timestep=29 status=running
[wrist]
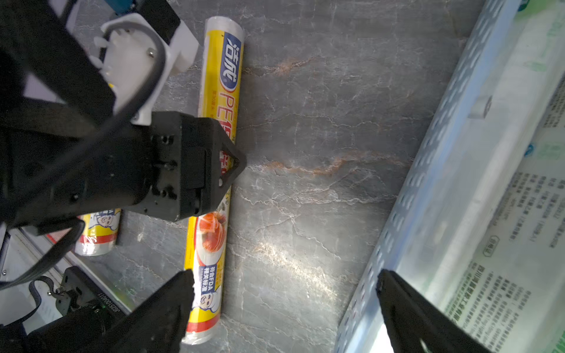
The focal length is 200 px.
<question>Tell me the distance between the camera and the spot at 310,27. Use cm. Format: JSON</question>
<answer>{"estimate_cm": 20.6}</answer>
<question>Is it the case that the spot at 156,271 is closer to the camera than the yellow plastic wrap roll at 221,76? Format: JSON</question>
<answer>{"estimate": false}</answer>
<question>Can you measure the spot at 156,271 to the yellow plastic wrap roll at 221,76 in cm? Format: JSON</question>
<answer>{"estimate_cm": 24.5}</answer>
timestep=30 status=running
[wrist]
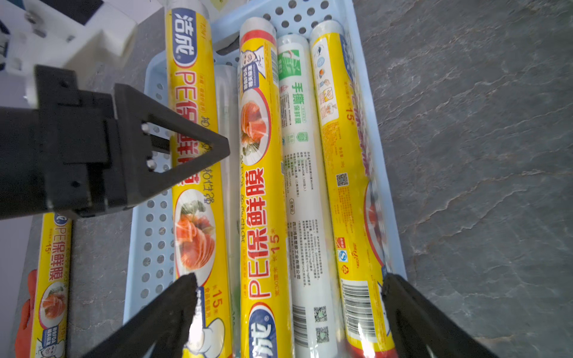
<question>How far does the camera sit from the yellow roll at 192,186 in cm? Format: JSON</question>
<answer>{"estimate_cm": 15.7}</answer>
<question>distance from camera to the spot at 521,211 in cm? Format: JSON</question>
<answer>{"estimate_cm": 16.0}</answer>
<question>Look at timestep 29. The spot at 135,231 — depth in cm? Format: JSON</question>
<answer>{"estimate_cm": 27.8}</answer>
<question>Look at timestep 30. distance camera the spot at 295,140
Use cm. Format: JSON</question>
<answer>{"estimate_cm": 19.5}</answer>
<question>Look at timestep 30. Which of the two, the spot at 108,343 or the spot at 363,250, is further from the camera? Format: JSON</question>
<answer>{"estimate": "spot at 363,250"}</answer>
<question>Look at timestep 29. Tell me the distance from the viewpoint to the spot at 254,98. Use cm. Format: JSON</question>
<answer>{"estimate_cm": 22.3}</answer>
